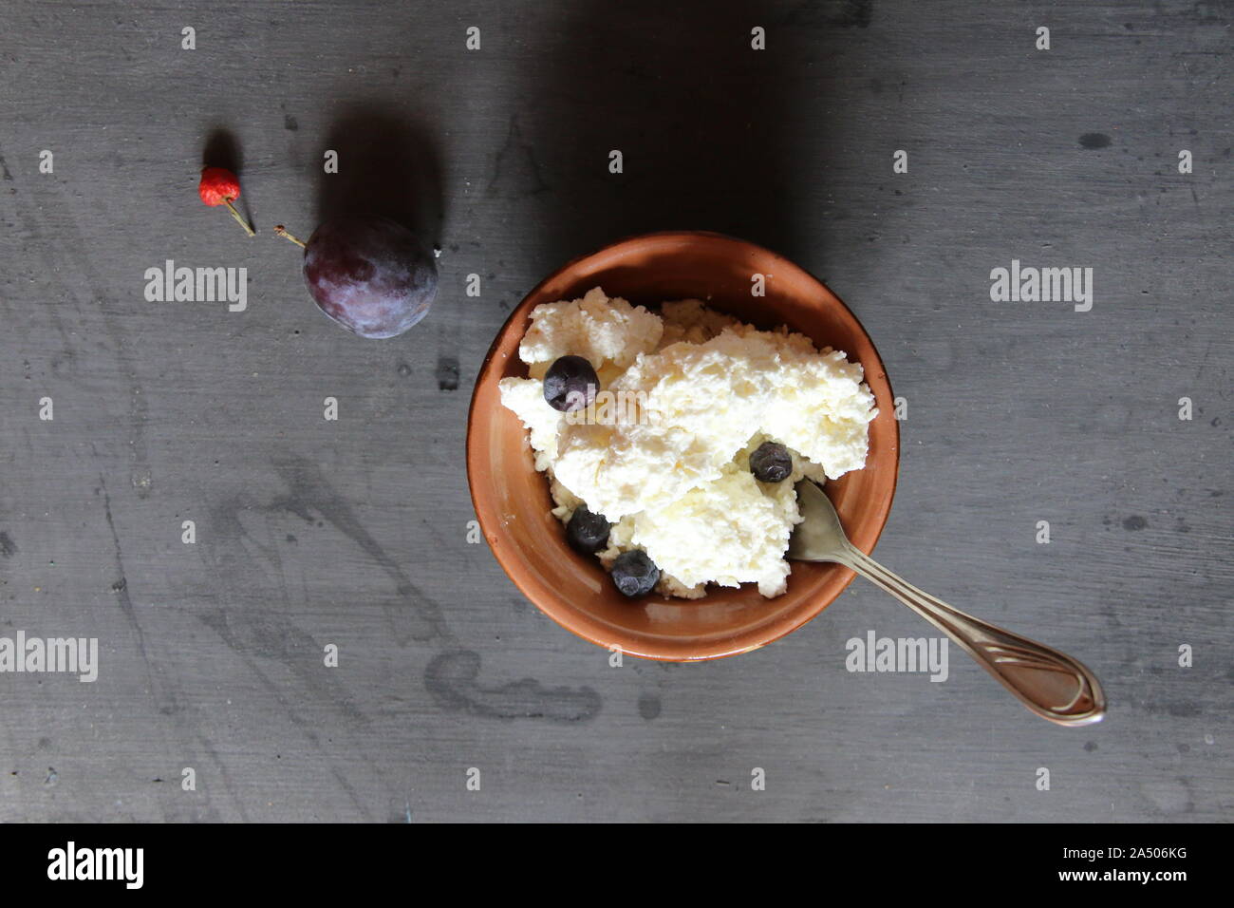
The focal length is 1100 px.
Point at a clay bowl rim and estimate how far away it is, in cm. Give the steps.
Location: (595, 627)
Edge pixels: (665, 660), (669, 230)
Apparent span = sqrt((669 - 665)^2 + (660 - 230)^2) = 430 px
Physical span: about 12.9 cm
Distance = focal length * physical span / apparent span = 1100 * 12.9 / 430 = 33.0 cm
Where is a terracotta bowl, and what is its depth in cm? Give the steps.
Location: (530, 494)
Edge pixels: (592, 639), (756, 246)
Apparent span = sqrt((756 - 592)^2 + (639 - 246)^2) = 426 px
Physical span: about 12.9 cm
Distance = focal length * physical span / apparent span = 1100 * 12.9 / 426 = 33.3 cm
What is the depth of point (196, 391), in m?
0.385
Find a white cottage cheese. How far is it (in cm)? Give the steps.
Location: (689, 432)
Edge pixels: (504, 381), (837, 477)
Apparent span = sqrt((837 - 504)^2 + (477 - 381)^2) = 347 px
Physical span: about 10.0 cm
Distance = focal length * physical span / apparent span = 1100 * 10.0 / 347 = 31.7 cm
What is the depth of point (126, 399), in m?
0.386
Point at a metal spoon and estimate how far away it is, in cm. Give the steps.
Location: (979, 637)
Edge pixels: (798, 504), (1102, 717)
Apparent span = sqrt((1102 - 798)^2 + (717 - 504)^2) = 371 px
Physical span: about 10.3 cm
Distance = focal length * physical span / apparent span = 1100 * 10.3 / 371 = 30.5 cm
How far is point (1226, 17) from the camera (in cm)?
38.3
